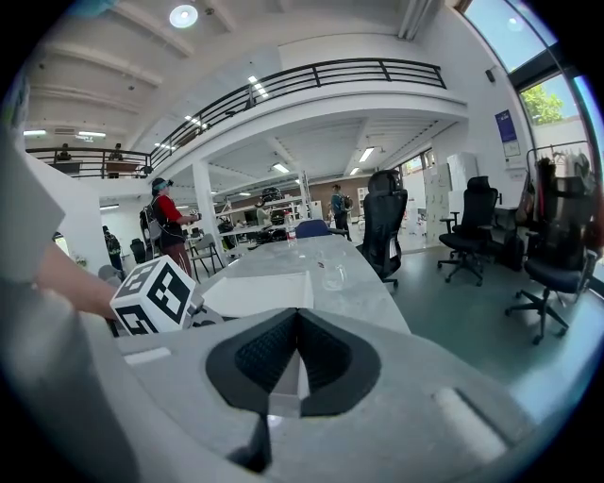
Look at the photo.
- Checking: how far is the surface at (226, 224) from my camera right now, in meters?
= 2.928
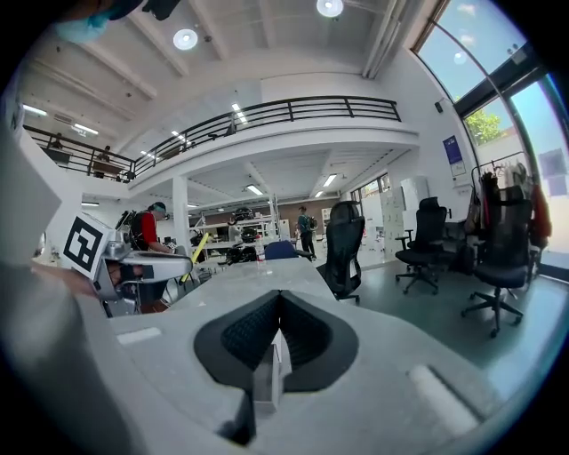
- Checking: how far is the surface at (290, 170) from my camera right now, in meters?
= 3.760
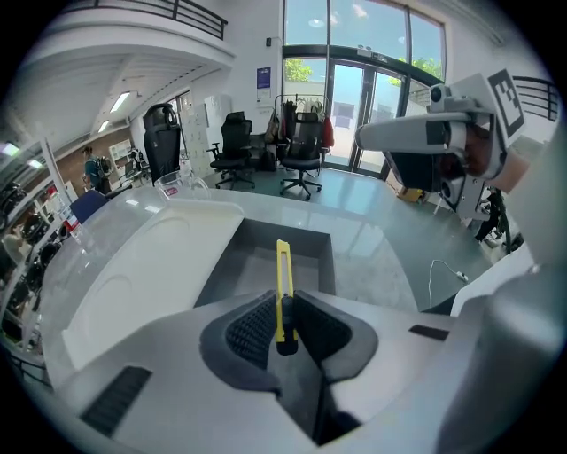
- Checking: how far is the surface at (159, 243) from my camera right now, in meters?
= 0.121
